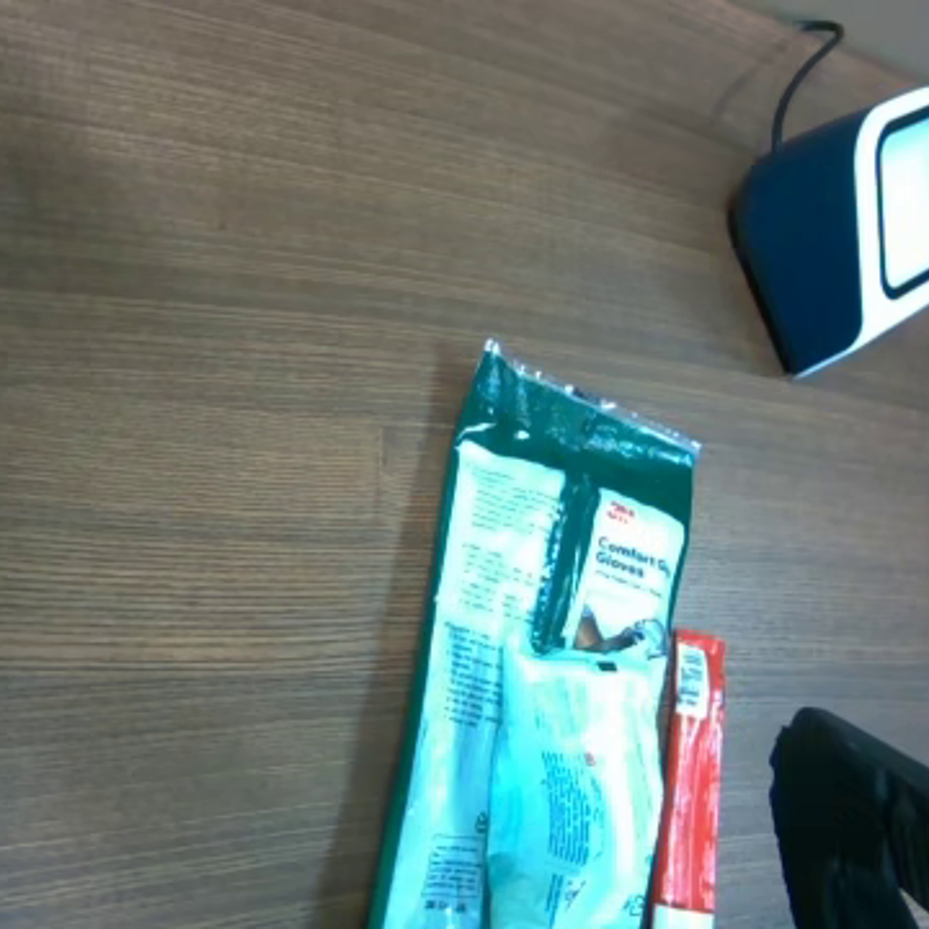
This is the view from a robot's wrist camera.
To line the green packet at <519, 842> up horizontally with the barcode in the image, which way should it slide, right or left?
Answer:
Right
Sweeping sideways from the photo's centre, which direction gets you to the edge without ever passing the barcode, right or left?
Answer:
Left
